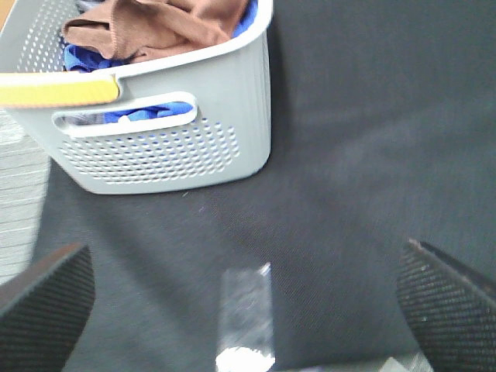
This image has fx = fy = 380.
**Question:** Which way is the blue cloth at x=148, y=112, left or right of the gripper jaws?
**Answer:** Should be left.

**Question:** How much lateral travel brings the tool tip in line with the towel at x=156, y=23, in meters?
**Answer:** I'd say 0.097 m left.

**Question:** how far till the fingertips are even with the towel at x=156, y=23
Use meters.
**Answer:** Still 0.365 m.

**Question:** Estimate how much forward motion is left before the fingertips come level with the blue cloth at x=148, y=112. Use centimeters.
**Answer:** Something like 30.7 cm.

